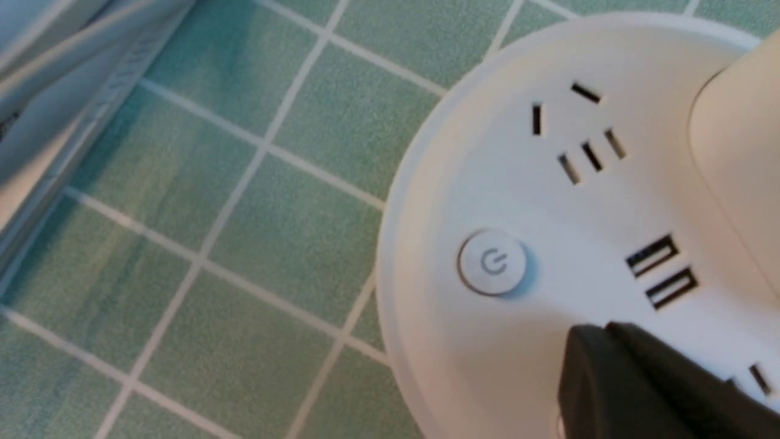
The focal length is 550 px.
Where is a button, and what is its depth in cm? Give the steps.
Location: (491, 260)
Endpoints: (461, 252), (524, 273)
Apparent size = √((524 − 461)² + (273 − 252)²) = 66 px
True size ≈ 1.5 cm
Distance from the camera = focal length × true size / apparent size = 550 × 1.5 / 66 = 12.5 cm
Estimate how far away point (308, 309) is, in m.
0.158
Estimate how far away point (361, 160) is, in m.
0.162
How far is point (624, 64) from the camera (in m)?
0.136
